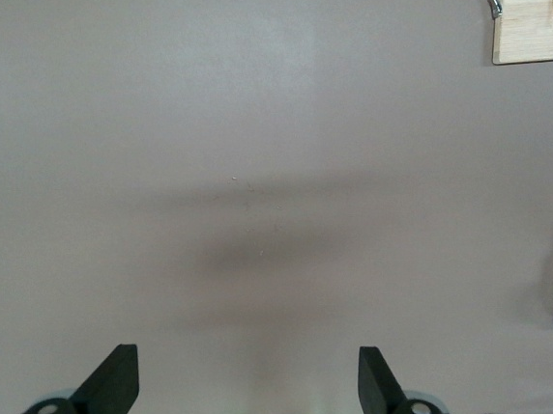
The estimated distance from the surface at x=516, y=241 to the surface at x=48, y=201 is 29.1 in.
The estimated distance from the surface at x=115, y=262 to the surface at x=433, y=393 is 23.9 in.
The estimated distance from the surface at x=450, y=164 to the surface at x=87, y=166 is 21.4 in.
